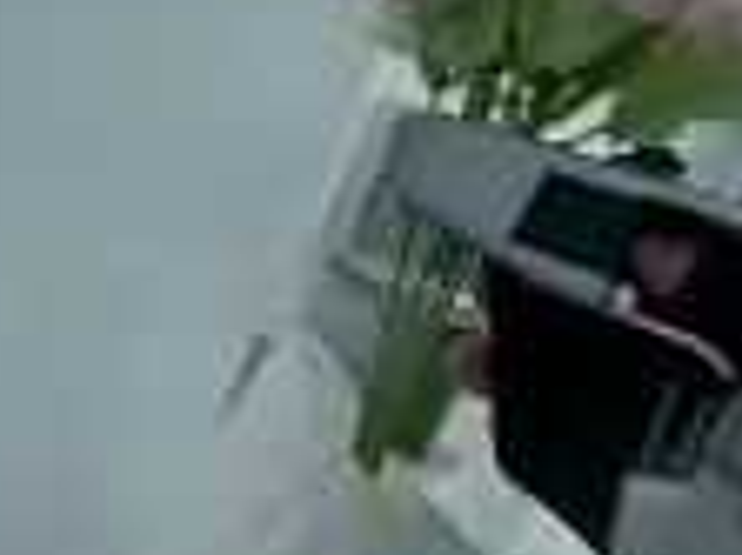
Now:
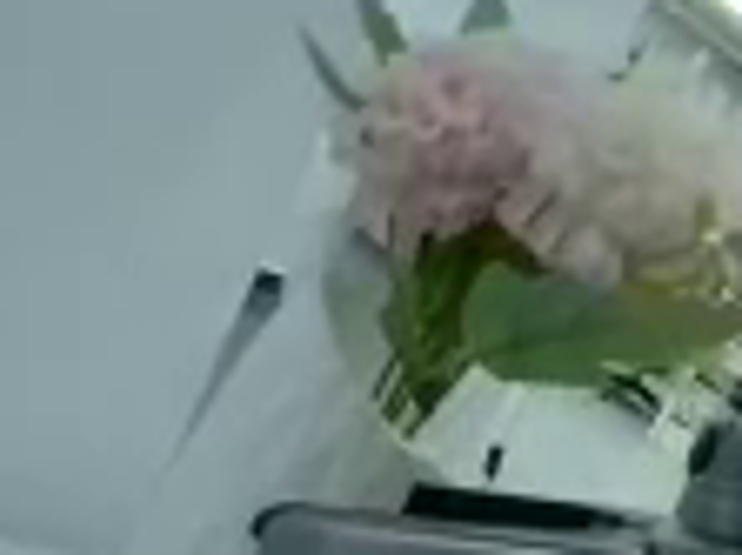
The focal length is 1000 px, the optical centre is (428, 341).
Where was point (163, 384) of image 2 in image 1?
[161, 451]
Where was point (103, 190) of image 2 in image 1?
[92, 257]
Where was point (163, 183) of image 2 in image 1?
[154, 247]
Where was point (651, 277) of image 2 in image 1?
moved
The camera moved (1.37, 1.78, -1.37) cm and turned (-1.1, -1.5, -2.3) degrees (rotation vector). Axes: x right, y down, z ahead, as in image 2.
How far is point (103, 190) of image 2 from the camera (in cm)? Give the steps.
In image 1: (92, 257)
Lens distortion: too large to triangulate
Depth by eye ~ 42.5 cm
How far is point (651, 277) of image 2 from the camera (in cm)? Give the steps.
In image 1: it moved, so can't triangulate
Depth by eye ~ 20.8 cm
